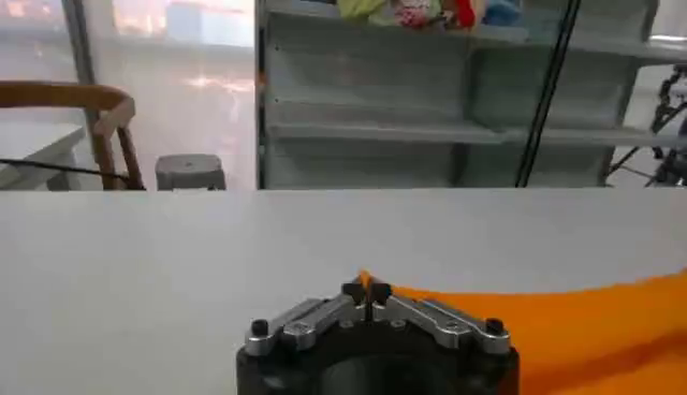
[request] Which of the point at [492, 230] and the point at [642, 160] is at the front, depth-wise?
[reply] the point at [492, 230]
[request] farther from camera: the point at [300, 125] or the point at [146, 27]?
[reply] the point at [146, 27]
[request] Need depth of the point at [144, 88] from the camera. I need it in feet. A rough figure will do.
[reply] 5 feet
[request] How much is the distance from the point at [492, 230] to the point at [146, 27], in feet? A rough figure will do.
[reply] 5 feet
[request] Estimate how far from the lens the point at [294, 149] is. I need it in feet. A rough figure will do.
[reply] 5 feet
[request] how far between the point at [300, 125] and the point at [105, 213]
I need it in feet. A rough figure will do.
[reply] 3 feet
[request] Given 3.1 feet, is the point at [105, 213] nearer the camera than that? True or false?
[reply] true
